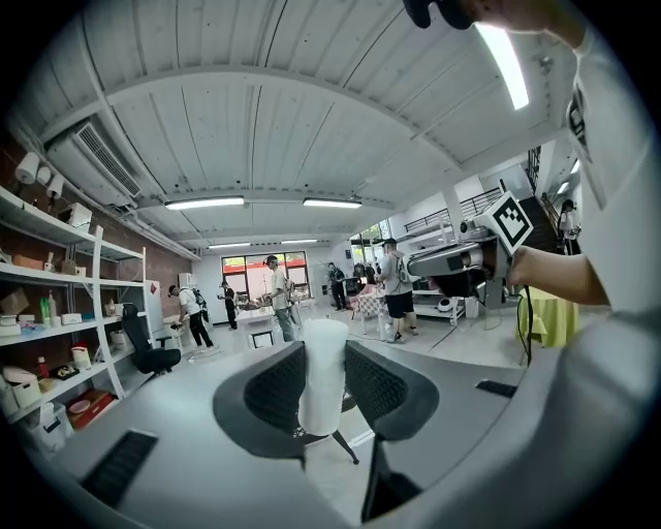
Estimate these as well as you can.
Determine the distance from the spot at pixel (345,242) to the spot at pixel (298,276).
Options: 3.6 m | 6.3 m | 2.1 m
2.1 m
For this image, determine the depth of the spot at pixel (345,242).
Options: 2.6 m | 11.9 m | 25.3 m | 5.6 m
5.6 m
Estimate how far from the lens the spot at pixel (276,310) is.
Options: 4.3 m | 1.3 m | 0.7 m | 2.4 m
2.4 m
need distance the spot at pixel (276,310) to the spot at pixel (452,210)
Options: 2.0 m | 0.6 m | 3.7 m | 1.0 m
3.7 m
Camera-to-spot at pixel (198,338) range?
Options: 2.7 m | 1.6 m | 0.6 m | 1.0 m
2.7 m
Of the spot at pixel (404,130) and the spot at pixel (452,210), which has the smaller depth?
Options: the spot at pixel (452,210) | the spot at pixel (404,130)
the spot at pixel (404,130)
